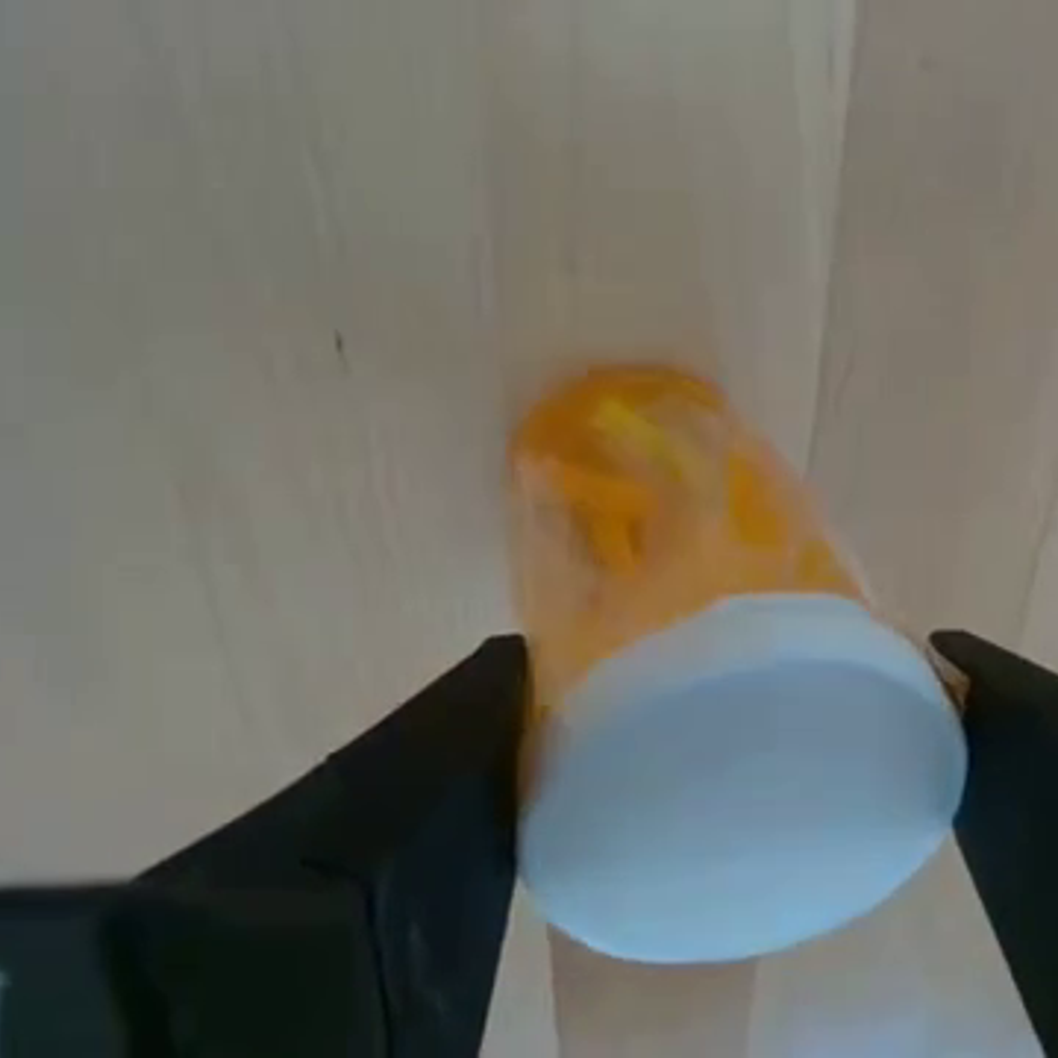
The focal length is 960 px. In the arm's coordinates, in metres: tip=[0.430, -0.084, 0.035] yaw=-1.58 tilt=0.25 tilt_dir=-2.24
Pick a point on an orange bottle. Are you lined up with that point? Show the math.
Orange bottle: at (680, 592)
Where the gripper would land: (727, 684)
Error right in the picture: about -0.008 m
Error up in the picture: about 0.019 m
Picture right, in the arm's axes = (cos(yaw), sin(yaw)) = (cos(-1.58), sin(-1.58)) = (-0.009, -1.000)
Picture up, in the arm's axes = (-sin(yaw), cos(yaw)) = (1.000, -0.009)
Move = error right * picture right + error up * picture up = -0.008 * (-0.009, -1.000) + 0.019 * (1.000, -0.009) = (0.019, 0.008) m
Goal = tip + move = (0.430, -0.084) + (0.019, 0.008) = (0.449, -0.076) m
Length of the move = sqrt(0.019^2 + 0.008^2) = 0.021 m
Lined up (within 0.02 m)? 0.021 >= 0.02, so no
